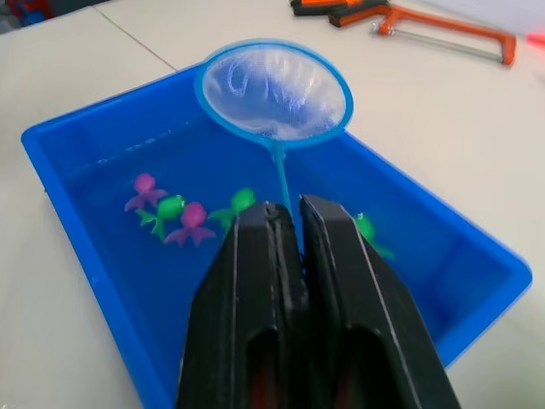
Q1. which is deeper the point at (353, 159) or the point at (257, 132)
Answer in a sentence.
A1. Measured from the camera, the farther of the point at (353, 159) and the point at (257, 132) is the point at (353, 159).

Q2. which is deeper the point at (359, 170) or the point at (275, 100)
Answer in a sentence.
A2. Measured from the camera, the farther of the point at (359, 170) and the point at (275, 100) is the point at (359, 170).

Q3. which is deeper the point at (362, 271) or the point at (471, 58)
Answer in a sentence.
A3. Measured from the camera, the farther of the point at (362, 271) and the point at (471, 58) is the point at (471, 58).

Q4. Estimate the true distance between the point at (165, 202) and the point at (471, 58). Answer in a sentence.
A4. The point at (165, 202) and the point at (471, 58) sit about 0.452 metres from each other.

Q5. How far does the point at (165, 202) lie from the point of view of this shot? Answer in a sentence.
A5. The range from the camera to the point at (165, 202) is 0.296 metres.

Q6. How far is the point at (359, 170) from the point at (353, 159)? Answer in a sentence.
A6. The point at (353, 159) lies at a distance from the point at (359, 170) of about 0.009 metres.

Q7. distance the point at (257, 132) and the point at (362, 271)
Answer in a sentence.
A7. The vector from the point at (257, 132) to the point at (362, 271) has a length of 0.128 metres.

